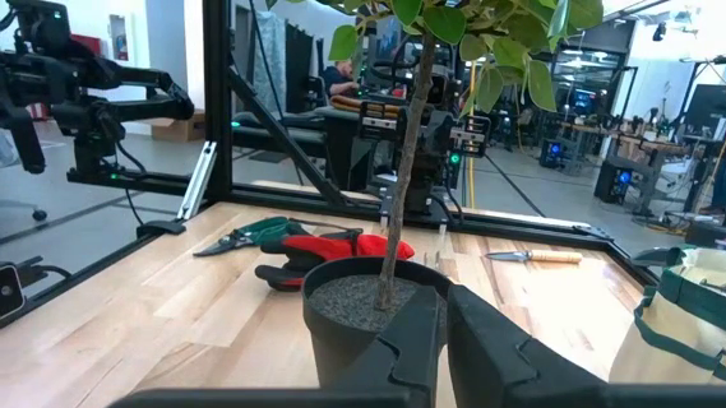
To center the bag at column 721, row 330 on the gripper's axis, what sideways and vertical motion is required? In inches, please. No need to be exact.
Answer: 7 to the right; 4 down
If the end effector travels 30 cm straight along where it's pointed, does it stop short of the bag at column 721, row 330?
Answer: no
